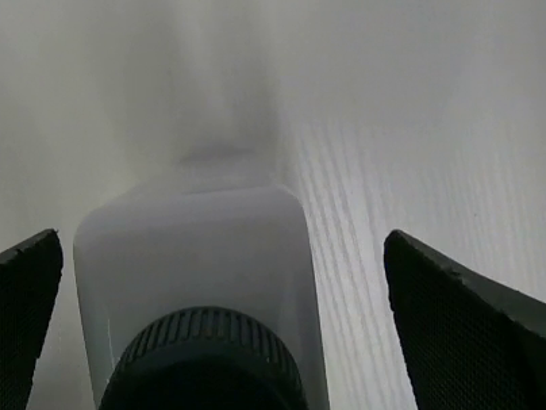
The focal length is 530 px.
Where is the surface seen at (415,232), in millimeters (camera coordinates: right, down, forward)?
(69, 13, 266)

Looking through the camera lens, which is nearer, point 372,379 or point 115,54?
point 115,54

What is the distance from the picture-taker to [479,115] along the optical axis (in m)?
0.261

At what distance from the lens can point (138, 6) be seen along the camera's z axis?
0.787ft

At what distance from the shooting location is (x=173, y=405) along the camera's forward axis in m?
0.082

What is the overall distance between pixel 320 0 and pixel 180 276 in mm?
188

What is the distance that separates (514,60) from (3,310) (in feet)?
0.809

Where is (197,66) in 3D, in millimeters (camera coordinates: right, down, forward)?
(-36, -66, 246)

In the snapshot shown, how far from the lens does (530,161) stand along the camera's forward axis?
0.266m

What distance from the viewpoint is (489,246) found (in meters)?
0.270

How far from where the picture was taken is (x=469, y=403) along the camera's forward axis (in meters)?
0.103

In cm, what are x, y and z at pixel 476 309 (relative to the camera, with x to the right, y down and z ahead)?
(3.6, 1.8, 9.9)

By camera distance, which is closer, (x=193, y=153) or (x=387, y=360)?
(x=193, y=153)

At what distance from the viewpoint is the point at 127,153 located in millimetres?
249

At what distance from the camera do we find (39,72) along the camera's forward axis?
240 mm

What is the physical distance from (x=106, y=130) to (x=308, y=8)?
4.43 inches

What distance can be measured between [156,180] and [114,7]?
8.4cm

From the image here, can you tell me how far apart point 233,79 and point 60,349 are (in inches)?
6.22

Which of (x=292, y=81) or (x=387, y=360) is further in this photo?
(x=387, y=360)

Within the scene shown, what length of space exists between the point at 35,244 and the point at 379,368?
198mm

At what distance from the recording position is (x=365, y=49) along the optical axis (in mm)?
252
